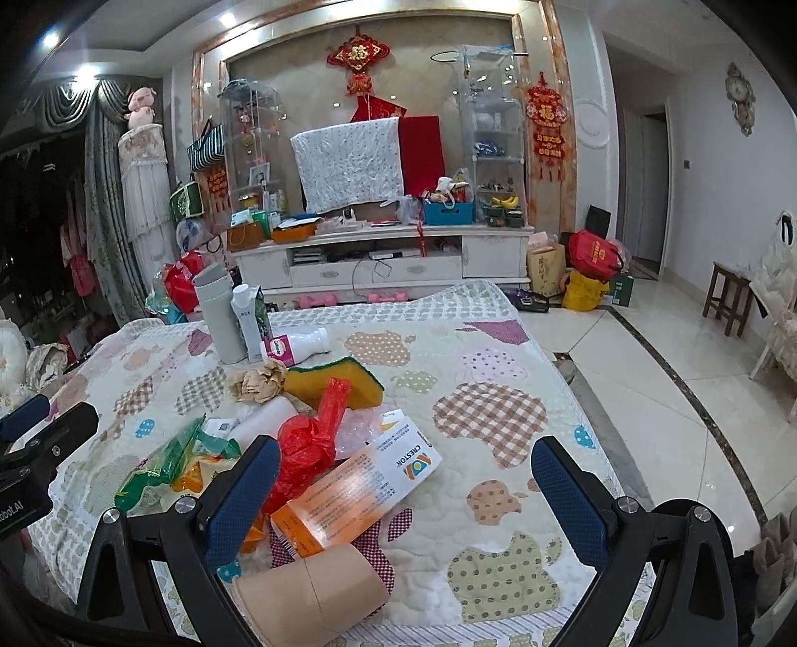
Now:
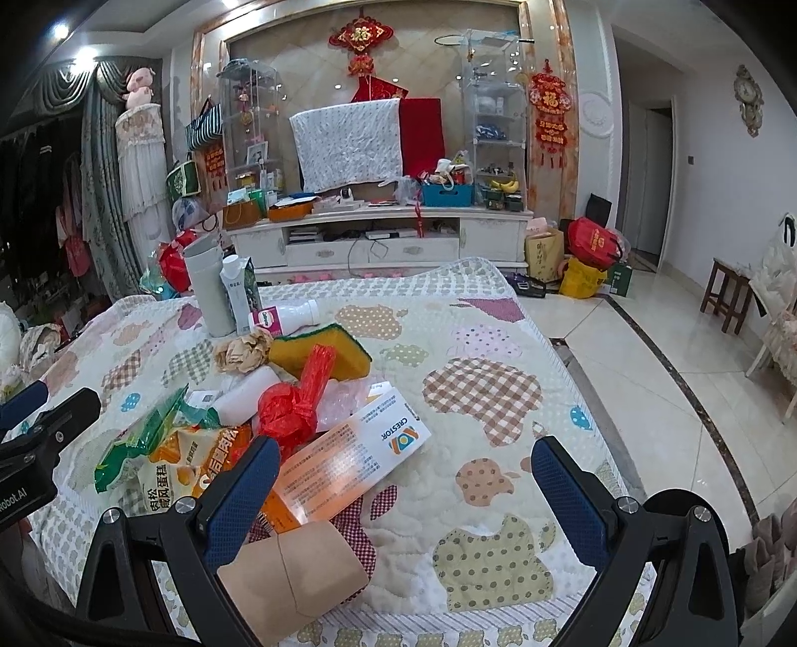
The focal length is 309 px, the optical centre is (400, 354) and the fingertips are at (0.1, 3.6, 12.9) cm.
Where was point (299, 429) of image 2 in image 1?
[320, 459]
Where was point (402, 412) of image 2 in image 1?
[415, 440]
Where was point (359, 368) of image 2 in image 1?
[372, 398]
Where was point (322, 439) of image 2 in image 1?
[341, 468]
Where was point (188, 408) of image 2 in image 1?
[206, 437]
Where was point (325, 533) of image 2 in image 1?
[347, 555]
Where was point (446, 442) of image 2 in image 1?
[456, 466]
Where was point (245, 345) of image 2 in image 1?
[260, 376]
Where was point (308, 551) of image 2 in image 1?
[332, 572]
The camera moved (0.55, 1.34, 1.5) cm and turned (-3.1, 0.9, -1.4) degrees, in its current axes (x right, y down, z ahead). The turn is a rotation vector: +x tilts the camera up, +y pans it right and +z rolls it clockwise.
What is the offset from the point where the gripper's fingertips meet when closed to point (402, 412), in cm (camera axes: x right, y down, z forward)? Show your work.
Same point in image 1: (415, 440)
Lens distortion: too large to triangulate
Depth ≈ 26.5 cm
Right of the camera = (x - centre x) · depth / focal length = (402 - 400) · 26.5 / 309 = 0.2 cm
Down from the camera = (y - centre y) · depth / focal length = (412 - 354) · 26.5 / 309 = 5.0 cm
From the fingertips = (right, down, depth) - fingertips = (0.2, 5.0, 26.5) - (0.1, 3.6, 12.9) = (0.1, 1.4, 13.6) cm
Is that point where the fingertips would close? no
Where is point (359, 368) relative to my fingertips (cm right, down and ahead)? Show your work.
Same point in image 1: (372, 398)
Lens distortion: small
Corrected for the turn = (372, 398) rotated by (3.1, -0.9, 1.4) degrees = (366, 380)
Shift in y = 380 - 368 = 12 px
Pixels from centre = 380 - 354 = 26 px
Depth = (focal length · move down - pixels from centre · move ahead) / shift = (309 · 1.34 - 26 · 1.5) / 12 = (414.06 - 39) / 12 = 375.06 / 12 = 31.3 cm
Right of the camera = (x - centre x) · depth / focal length = (359 - 400) · 31.3 / 309 = -4.2 cm
Down from the camera = (y - centre y) · depth / focal length = (368 - 354) · 31.3 / 309 = 1.4 cm
From the fingertips = (right, down, depth) - fingertips = (-4.2, 1.4, 31.3) - (0.1, 3.6, 12.9) = (-4.3, -2.2, 18.4) cm
Is that point where the fingertips would close? no
